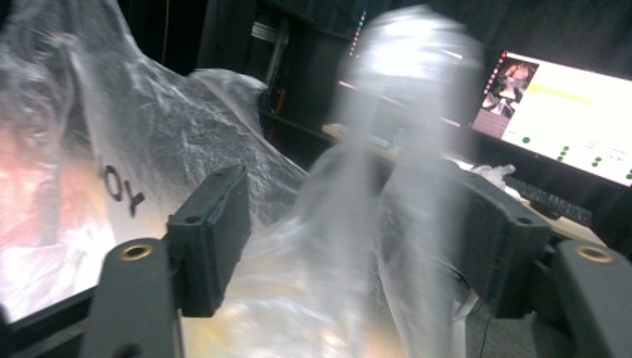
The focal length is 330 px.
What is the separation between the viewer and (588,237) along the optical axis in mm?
984

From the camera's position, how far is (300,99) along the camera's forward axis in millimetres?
2055

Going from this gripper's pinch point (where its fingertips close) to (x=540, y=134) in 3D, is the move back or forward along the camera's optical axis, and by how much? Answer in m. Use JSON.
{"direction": "forward", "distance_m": 1.143}

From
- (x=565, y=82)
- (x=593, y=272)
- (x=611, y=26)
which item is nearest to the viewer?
(x=593, y=272)

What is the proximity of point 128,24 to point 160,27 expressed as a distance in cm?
11.5

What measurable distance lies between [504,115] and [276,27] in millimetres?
1338

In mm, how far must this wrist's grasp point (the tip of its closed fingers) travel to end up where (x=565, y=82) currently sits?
1467

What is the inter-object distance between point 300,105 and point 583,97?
4.612 ft

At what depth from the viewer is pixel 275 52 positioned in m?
1.97

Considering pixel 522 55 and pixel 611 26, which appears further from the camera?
pixel 611 26

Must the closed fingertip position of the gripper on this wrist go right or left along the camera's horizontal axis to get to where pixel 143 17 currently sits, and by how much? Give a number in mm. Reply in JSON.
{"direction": "left", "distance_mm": 706}

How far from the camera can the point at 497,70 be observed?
1.32m

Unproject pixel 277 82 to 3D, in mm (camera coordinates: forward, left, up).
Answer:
(2041, 236, 604)

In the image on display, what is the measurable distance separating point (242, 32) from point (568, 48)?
153.0 cm

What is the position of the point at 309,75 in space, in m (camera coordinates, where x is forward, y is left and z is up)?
(2.001, 0.038, 0.638)

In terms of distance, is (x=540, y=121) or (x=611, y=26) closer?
(x=540, y=121)

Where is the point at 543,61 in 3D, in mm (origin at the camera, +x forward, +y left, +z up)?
(1232, -874, 448)

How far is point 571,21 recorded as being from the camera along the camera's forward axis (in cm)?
149.2

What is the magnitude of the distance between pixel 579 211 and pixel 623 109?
14.67 inches

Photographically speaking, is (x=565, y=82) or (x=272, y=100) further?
(x=272, y=100)

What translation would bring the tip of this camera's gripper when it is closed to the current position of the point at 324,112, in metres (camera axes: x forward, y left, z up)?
(1.884, -0.045, 0.413)

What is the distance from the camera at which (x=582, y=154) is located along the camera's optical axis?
117.9cm

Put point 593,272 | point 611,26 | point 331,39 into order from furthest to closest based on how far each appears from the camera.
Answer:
point 331,39 > point 611,26 > point 593,272

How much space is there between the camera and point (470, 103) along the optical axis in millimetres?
1391

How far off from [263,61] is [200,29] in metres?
0.64

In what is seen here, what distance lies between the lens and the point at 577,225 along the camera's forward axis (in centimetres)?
105.0

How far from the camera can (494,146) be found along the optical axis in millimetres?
1398
